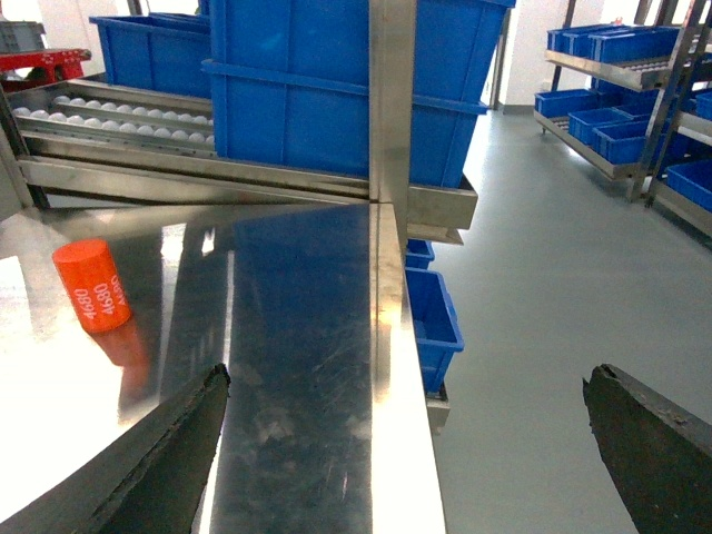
teleop check: sideways distance from claw to the orange disc near 85,266 (meters)? Round it. Return JSON. Count right as positive.
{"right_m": -0.27}
What's the z-distance of the orange disc near 85,266 from the camera (meters)? Round it. Return JSON.
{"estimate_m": 0.41}
